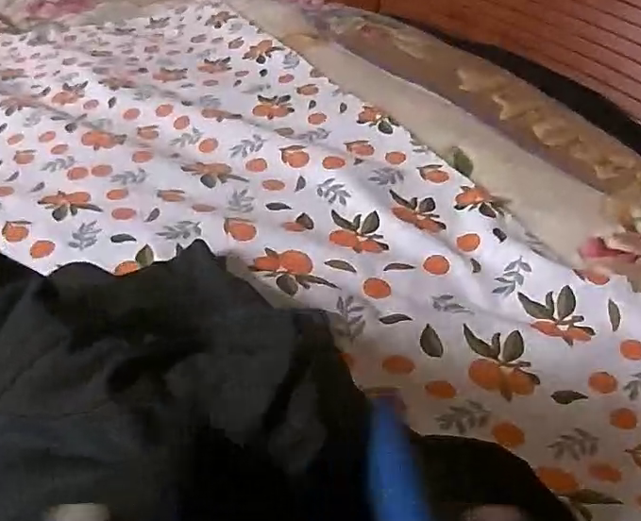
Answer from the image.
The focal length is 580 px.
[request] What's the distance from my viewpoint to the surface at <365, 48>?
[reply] 76.0cm
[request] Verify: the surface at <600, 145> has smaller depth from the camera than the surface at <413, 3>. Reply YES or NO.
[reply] YES
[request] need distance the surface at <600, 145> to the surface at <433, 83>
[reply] 22.0cm
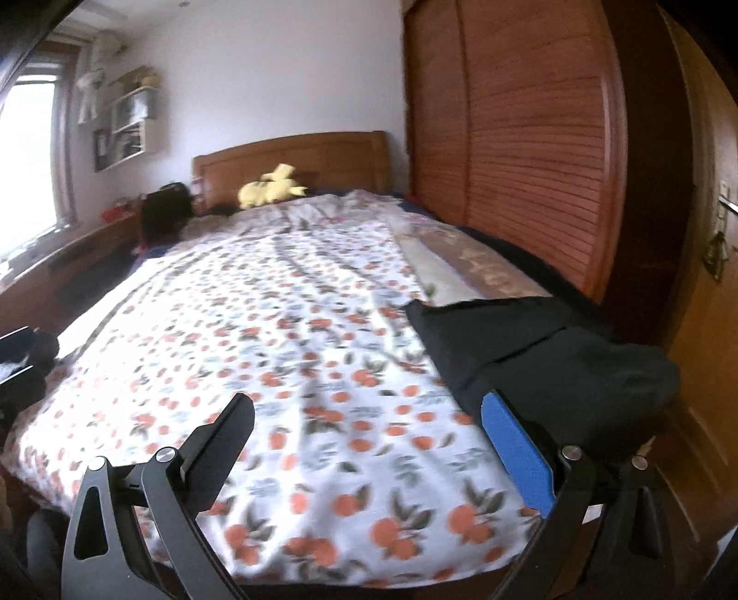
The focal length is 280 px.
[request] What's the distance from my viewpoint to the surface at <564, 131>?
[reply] 45.6cm
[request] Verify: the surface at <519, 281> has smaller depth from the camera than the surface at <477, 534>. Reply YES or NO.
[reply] NO
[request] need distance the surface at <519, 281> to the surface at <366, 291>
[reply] 34.2cm
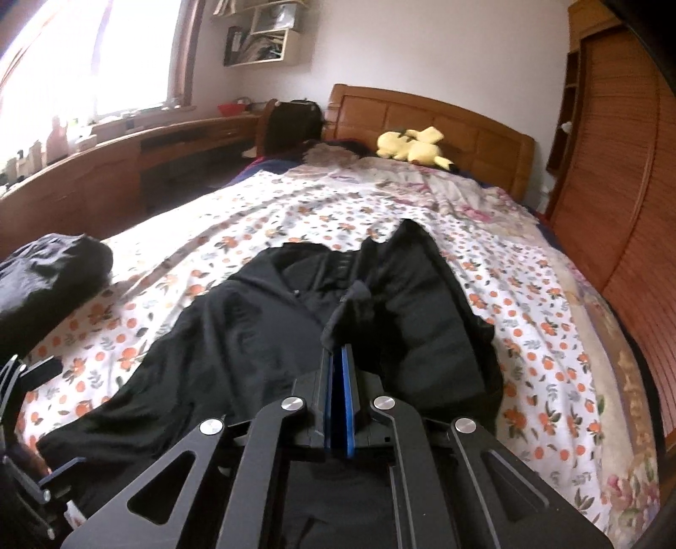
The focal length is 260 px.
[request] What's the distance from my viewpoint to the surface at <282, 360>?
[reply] 32.2cm
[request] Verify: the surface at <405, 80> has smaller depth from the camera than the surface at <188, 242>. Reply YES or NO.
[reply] NO
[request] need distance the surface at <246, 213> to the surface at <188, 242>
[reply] 19.6cm
